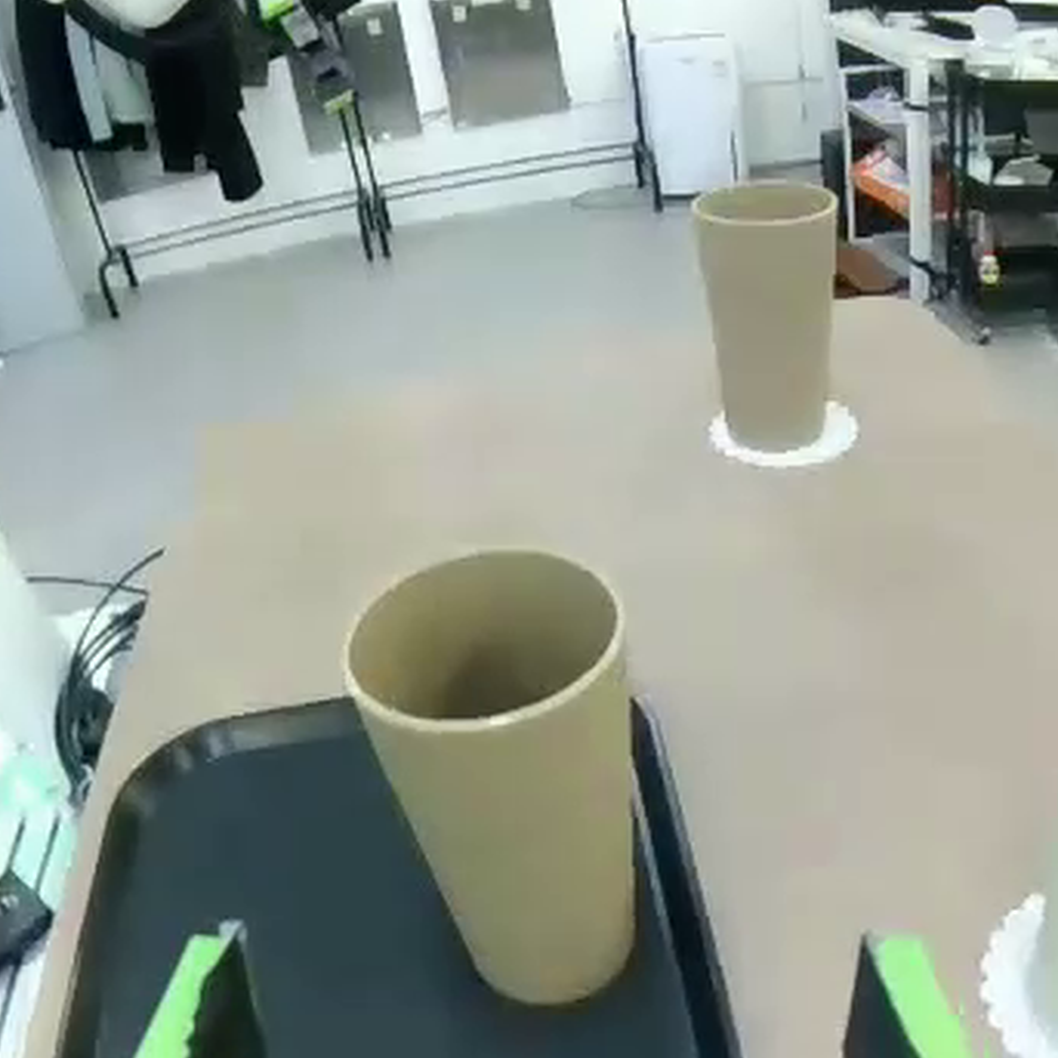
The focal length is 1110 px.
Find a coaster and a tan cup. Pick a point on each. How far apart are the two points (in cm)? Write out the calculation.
Coaster: at (843, 427), depth ≈ 69.7 cm
Tan cup: at (485, 664), depth ≈ 37.5 cm
Difference in the image plane ≈ 28.0 cm
Depth difference = 69.7 − 37.5 = 32.2 cm
Straight-line distance = √(difference in the image plane² + depth difference²) = √(28.0² + 32.2²) = 42.7 cm
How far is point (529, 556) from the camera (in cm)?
35.6
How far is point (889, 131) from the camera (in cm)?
278.9
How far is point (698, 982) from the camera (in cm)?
39.5
